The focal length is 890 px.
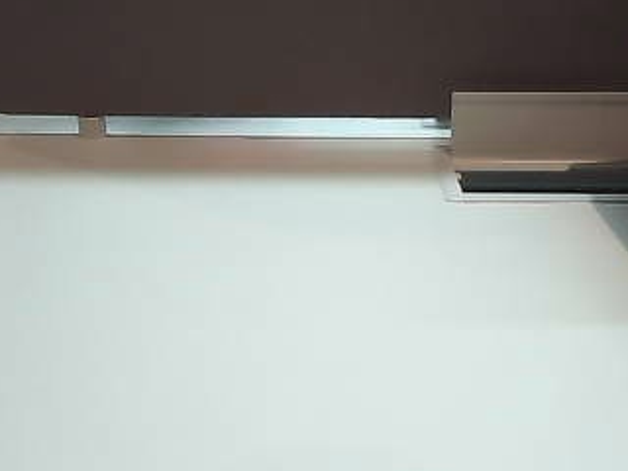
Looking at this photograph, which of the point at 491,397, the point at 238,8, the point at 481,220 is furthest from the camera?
the point at 238,8

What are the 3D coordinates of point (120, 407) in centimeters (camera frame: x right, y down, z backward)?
(-9.1, 8.1, -42.2)

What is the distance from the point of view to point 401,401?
0.424 metres

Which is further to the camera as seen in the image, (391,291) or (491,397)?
(391,291)

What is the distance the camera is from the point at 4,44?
776 mm

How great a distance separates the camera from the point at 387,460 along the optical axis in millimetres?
383

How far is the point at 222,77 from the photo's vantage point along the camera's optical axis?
779 mm

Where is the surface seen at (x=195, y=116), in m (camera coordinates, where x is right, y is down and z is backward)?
(-0.105, -0.105, -0.797)

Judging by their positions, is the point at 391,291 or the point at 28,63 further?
the point at 28,63

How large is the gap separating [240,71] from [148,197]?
0.165 metres

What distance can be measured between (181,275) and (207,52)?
0.932ft

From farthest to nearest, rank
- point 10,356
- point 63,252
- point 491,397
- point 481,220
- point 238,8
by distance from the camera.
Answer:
point 238,8 → point 481,220 → point 63,252 → point 10,356 → point 491,397

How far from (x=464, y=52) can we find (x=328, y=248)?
265mm

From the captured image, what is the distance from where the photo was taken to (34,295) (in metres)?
0.528

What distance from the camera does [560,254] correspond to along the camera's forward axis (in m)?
0.575

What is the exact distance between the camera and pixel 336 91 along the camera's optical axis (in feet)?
2.559

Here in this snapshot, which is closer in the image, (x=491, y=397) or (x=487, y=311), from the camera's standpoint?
(x=491, y=397)

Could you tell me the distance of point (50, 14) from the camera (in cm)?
76.2

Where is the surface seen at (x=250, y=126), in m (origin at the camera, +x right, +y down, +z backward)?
(-0.057, -0.098, -0.809)

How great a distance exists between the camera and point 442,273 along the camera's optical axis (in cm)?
55.1

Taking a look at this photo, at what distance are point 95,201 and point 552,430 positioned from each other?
0.393 m

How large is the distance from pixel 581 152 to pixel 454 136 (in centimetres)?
10.9

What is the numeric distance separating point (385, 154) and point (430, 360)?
1.089 ft
